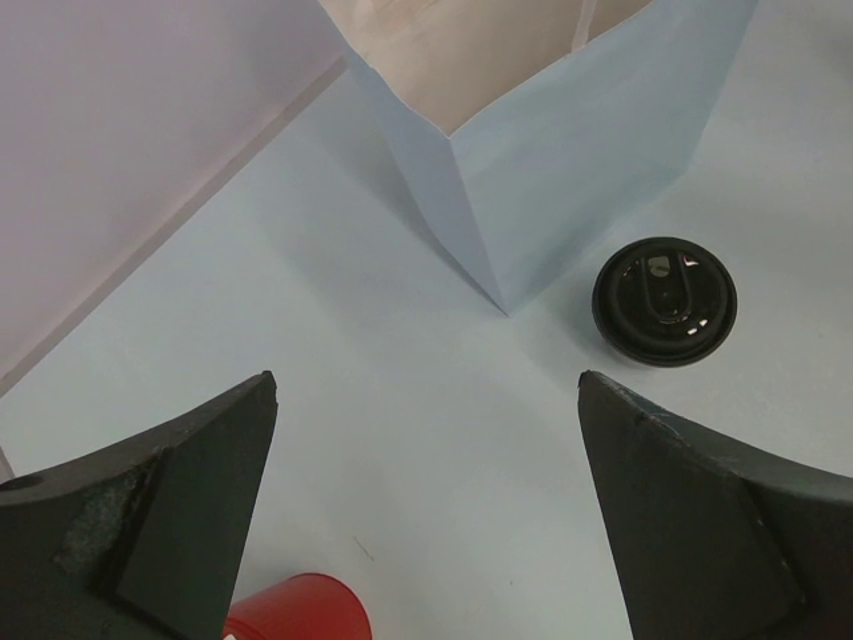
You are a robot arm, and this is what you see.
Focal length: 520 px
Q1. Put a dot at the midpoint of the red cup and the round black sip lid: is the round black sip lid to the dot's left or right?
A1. right

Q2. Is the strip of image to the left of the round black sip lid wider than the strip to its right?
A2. yes

